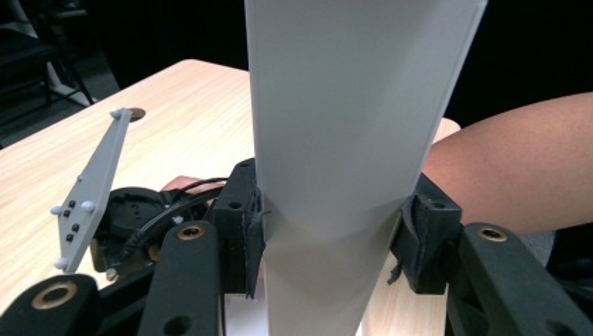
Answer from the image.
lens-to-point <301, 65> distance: 2.4 inches
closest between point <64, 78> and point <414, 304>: point <414, 304>
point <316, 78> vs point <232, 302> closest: point <316, 78>
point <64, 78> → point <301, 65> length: 83.5 inches
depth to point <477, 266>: 2.5 inches
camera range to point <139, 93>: 22.5 inches
